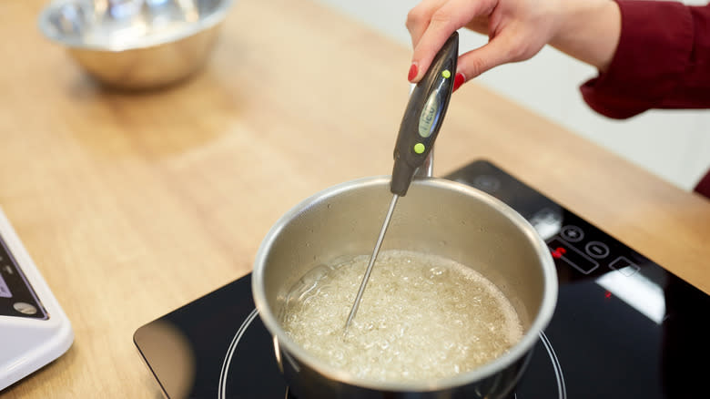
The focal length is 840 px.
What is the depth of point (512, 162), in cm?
69.1
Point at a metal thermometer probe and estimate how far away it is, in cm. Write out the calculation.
Pixel: (415, 138)
Opposite edges: (347, 330), (453, 35)
Size in the image = sqrt((453 - 347)**2 + (330 - 35)**2) = 313 px
Actual size ~ 18.0 cm
Distance = focal length * actual size / size in the image = 840 * 18.0 / 313 = 48.3 cm
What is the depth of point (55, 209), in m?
0.655
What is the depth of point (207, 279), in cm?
58.4
